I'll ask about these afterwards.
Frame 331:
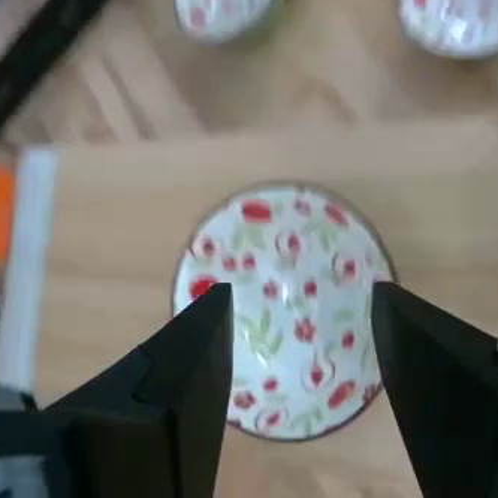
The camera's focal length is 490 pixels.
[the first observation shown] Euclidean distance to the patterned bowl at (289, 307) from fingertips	14.2 cm.
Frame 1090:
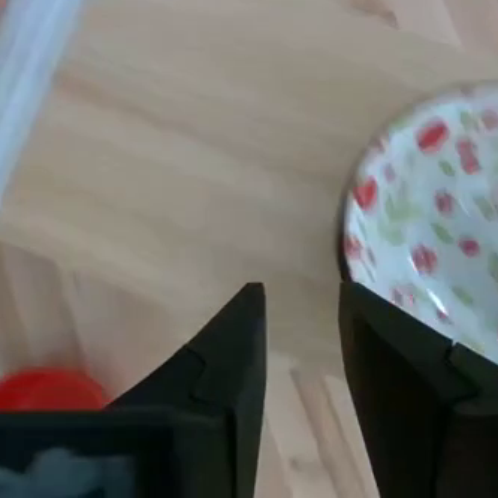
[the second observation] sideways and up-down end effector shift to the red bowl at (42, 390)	20.2 cm left, 21.8 cm down.
